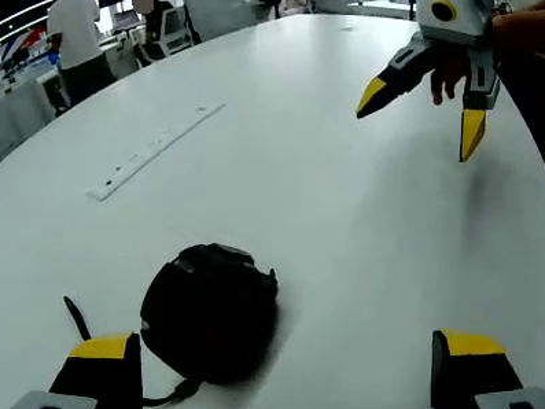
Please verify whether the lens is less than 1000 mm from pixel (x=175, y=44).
No.

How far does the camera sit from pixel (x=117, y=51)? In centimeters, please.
316.5 cm.

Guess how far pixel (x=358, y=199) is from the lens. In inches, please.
11.6 in.

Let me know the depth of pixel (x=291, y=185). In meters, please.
0.324 m.

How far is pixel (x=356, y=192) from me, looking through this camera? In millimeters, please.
304 mm.

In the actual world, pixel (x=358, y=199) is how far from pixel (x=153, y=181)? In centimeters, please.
26.2 cm.

